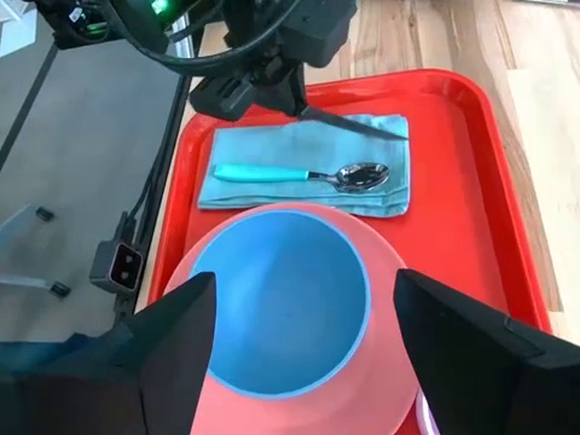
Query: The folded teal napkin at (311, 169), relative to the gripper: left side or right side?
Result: Right
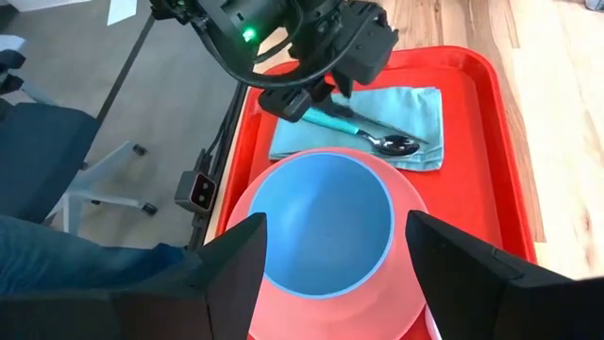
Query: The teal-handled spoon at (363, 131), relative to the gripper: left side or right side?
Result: Right
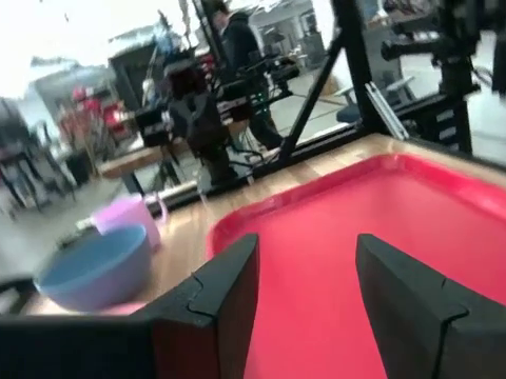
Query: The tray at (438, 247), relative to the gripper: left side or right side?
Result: Right
